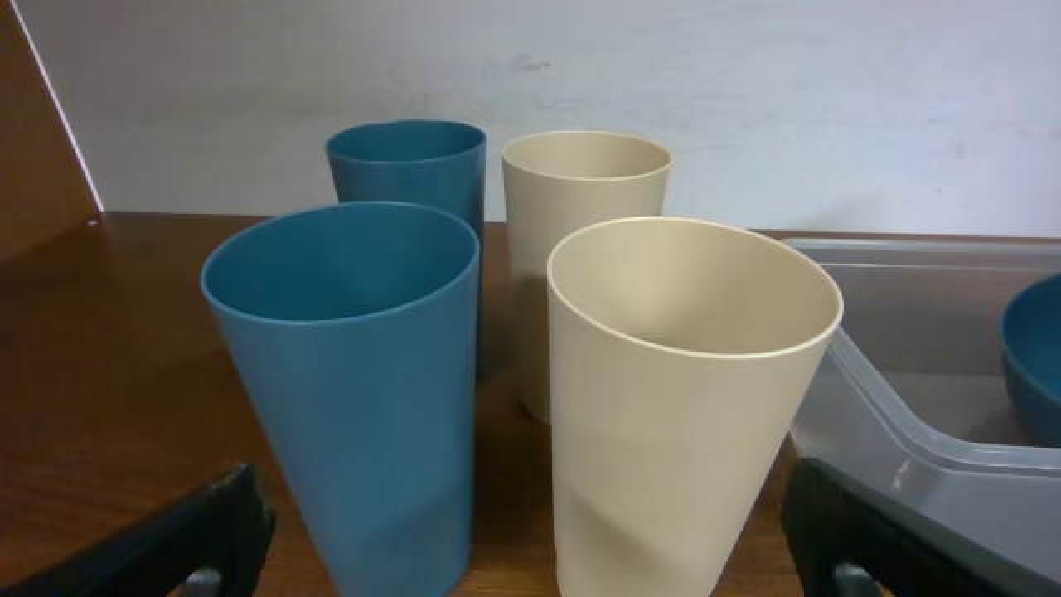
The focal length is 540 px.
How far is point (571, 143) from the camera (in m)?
0.323
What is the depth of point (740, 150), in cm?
58.6
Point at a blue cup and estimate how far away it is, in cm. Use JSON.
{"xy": [340, 282], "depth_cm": 22.9}
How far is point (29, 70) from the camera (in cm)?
57.8
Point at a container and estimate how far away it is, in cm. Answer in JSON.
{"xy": [907, 420], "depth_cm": 21.8}
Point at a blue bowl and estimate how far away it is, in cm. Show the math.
Location: (1033, 312)
Endpoints: (1031, 286), (1031, 431)
Apparent size = 431 − 286 = 145 px
Real size ≈ 8.6 cm
Depth = focal length × real size ÷ apparent size = 540 × 8.6 ÷ 145 = 32.0 cm
